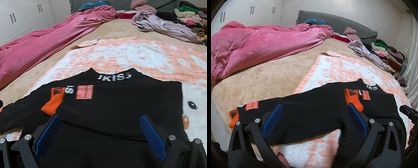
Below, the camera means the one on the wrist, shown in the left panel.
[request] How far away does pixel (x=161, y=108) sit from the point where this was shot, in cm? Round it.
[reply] 20 cm
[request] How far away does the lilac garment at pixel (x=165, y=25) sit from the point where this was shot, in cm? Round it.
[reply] 71 cm
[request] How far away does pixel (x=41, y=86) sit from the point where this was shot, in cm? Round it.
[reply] 31 cm
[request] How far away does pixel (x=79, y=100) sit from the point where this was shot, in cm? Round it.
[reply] 25 cm
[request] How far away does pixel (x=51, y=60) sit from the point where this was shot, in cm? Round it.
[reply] 52 cm
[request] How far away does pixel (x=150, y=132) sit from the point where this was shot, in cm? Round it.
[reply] 8 cm
